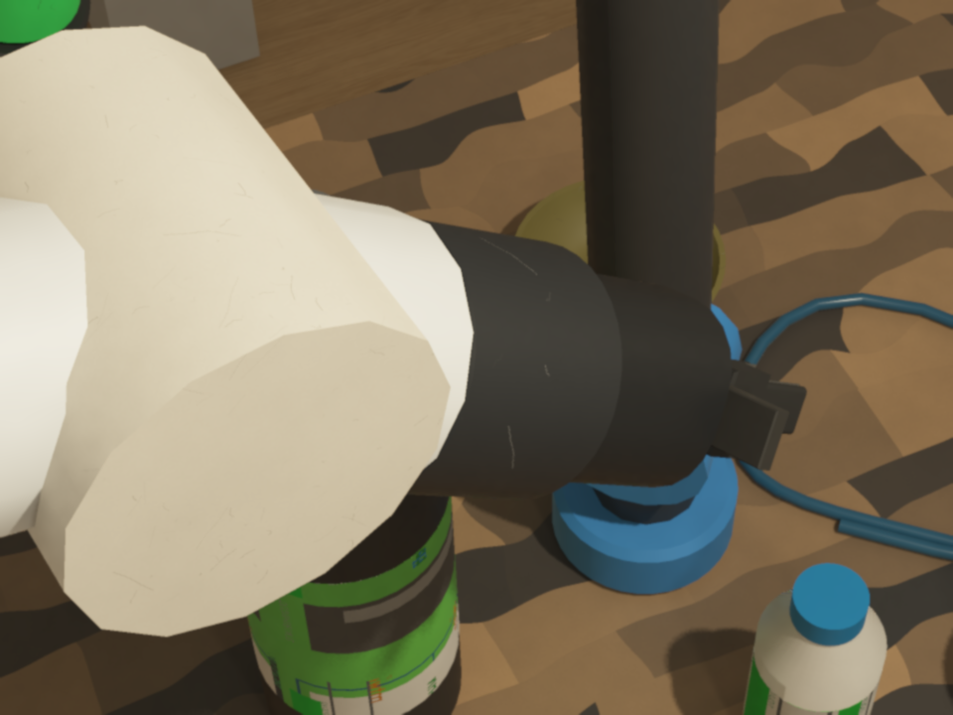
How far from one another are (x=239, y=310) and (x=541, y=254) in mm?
144

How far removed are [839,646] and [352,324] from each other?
424 millimetres

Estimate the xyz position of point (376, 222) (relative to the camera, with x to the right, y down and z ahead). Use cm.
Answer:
(-2.5, -3.4, 53.4)

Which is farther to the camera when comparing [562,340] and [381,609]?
[381,609]

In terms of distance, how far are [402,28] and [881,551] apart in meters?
1.413

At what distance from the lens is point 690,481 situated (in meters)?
0.886

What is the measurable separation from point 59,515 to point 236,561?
0.058m

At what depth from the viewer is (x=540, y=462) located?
571 millimetres

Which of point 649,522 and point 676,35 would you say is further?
point 649,522

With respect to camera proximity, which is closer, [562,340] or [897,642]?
[562,340]

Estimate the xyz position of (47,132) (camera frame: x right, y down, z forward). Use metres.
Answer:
(-0.099, -0.052, 0.486)

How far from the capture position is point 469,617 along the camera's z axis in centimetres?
95.6

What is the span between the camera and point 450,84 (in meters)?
1.155

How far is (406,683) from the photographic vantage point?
0.865 metres

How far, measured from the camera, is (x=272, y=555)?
1.670 feet

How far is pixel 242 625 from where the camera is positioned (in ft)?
3.138

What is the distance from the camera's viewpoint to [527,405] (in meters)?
0.554
